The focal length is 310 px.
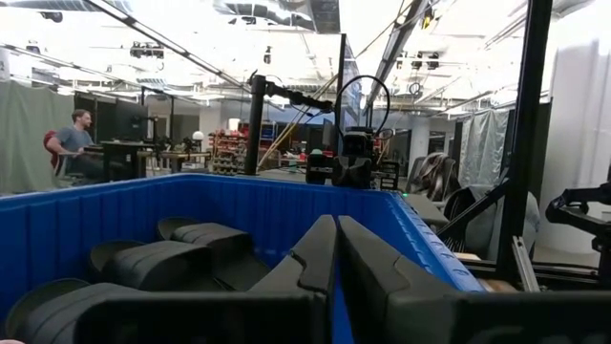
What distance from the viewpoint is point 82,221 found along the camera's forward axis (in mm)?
391

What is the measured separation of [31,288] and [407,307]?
432 mm

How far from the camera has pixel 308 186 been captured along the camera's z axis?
612 mm

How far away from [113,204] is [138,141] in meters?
4.127

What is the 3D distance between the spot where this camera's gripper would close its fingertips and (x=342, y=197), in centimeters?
48.3

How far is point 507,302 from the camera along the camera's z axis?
0.035m

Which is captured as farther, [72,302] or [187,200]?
[187,200]

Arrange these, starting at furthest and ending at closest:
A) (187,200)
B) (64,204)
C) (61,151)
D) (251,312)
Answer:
(61,151) → (187,200) → (64,204) → (251,312)

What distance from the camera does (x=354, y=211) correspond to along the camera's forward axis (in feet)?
1.895

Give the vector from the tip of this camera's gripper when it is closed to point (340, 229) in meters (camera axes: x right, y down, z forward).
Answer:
(0.000, -0.003, -0.016)

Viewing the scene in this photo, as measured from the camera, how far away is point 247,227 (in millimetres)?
633

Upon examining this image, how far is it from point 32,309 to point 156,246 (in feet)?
0.438

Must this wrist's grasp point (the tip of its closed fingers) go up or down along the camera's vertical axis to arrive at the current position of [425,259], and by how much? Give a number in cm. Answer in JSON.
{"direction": "down", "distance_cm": 4.7}

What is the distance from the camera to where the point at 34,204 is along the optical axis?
33.5 centimetres

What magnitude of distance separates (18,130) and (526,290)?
19.106ft

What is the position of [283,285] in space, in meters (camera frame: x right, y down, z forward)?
(-0.005, 0.022, 0.060)

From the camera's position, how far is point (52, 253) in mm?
352

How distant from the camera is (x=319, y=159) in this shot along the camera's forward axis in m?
0.641

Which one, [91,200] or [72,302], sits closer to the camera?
[72,302]

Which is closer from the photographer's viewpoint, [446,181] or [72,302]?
[72,302]

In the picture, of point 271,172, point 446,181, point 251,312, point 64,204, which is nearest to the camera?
point 251,312

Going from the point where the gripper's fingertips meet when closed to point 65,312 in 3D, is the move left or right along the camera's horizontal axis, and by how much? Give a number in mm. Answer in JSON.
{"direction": "left", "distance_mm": 210}

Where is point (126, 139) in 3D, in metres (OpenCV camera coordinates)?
(-2.335, -0.447, 3.943)

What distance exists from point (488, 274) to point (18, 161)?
5.740 meters

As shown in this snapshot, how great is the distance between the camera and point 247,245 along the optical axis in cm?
49.9

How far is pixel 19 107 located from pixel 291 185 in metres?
5.471

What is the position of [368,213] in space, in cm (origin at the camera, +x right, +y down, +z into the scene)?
(10.9, 7.0, 55.7)
